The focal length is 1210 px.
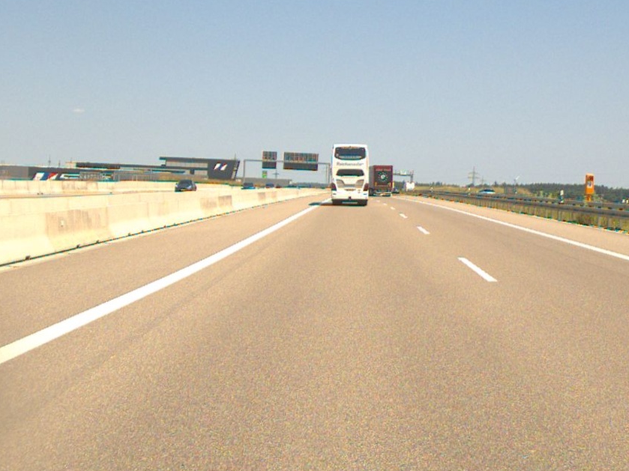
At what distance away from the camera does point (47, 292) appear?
55.1 feet

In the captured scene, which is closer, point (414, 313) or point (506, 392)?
point (506, 392)

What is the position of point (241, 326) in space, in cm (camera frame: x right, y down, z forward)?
(-77, 93, 1305)

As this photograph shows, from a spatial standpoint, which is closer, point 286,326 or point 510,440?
point 510,440

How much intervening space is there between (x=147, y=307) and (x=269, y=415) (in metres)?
7.00

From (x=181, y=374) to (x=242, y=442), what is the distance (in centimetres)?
255

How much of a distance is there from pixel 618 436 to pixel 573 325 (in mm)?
6007

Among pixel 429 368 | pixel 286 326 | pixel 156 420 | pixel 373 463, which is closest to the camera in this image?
pixel 373 463

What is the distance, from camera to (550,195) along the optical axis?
6741 centimetres

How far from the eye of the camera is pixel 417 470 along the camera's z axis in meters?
6.55

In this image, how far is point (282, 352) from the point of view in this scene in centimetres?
1103

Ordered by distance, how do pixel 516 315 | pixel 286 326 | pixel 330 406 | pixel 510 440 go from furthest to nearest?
pixel 516 315 > pixel 286 326 > pixel 330 406 > pixel 510 440

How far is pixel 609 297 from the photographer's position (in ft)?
54.5

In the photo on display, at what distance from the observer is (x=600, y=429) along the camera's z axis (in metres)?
7.61

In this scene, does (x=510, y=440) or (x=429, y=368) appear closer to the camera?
(x=510, y=440)

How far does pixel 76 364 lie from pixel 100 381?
94cm

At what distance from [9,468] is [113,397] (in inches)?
82.7

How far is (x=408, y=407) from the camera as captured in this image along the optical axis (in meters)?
8.32

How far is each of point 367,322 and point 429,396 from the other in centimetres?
465

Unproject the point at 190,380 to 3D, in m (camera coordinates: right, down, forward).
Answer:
(-0.97, 1.08, 9.64)

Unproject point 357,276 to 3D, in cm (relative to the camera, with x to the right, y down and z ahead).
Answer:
(71, 65, 2005)

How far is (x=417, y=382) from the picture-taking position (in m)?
9.46

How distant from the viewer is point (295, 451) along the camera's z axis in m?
7.00
